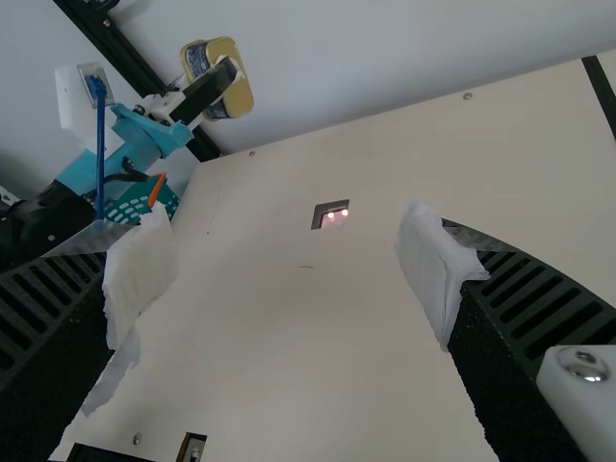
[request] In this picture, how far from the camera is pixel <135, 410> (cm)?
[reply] 57.3
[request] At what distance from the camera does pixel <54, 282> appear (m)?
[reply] 0.083
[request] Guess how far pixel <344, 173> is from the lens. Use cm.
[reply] 65.5
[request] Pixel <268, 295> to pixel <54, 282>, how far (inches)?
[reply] 20.0
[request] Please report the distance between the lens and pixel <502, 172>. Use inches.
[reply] 20.0
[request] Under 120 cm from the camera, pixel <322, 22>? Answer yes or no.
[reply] Yes.
